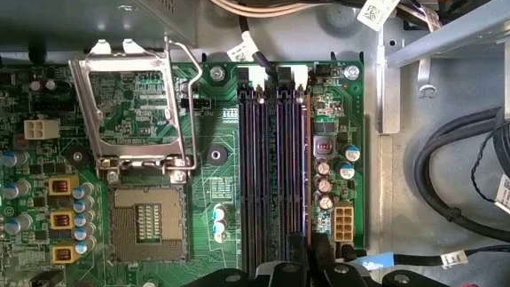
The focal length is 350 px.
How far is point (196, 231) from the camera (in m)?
0.19
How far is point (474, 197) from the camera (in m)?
0.21
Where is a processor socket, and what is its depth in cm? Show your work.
Location: (146, 224)
Edges: (111, 223), (185, 223)
Size in the image = 185 - 111 = 74 px
Real size ~ 4.0 cm
Depth = focal length * real size / size in the image = 350 * 4.0 / 74 = 18.9 cm
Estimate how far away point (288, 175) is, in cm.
18.4
